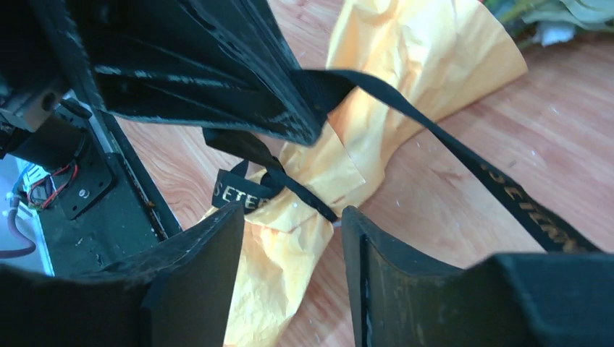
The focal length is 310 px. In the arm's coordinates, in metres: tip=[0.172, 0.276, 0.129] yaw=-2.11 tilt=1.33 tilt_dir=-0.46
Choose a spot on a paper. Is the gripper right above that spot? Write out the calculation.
Paper: at (434, 45)
Spot straight below the gripper: (324, 238)
Error right in the picture ≈ 0.086 m
Error up in the picture ≈ 0.119 m
Picture right, in the arm's axes = (cos(yaw), sin(yaw)) = (cos(-2.11), sin(-2.11)) = (-0.513, -0.858)
Picture up, in the arm's axes = (-sin(yaw), cos(yaw)) = (0.858, -0.513)
Move = error right × picture right + error up × picture up = 0.086 × (-0.513, -0.858) + 0.119 × (0.858, -0.513) = (0.058, -0.135) m
Goal = tip + move = (0.172, 0.276) + (0.058, -0.135) = (0.230, 0.141) m
Distance to move = √(0.058² + (-0.135)²) = 0.147 m
Lined up (within 0.02 m)? 0.147 ≥ 0.02, so no
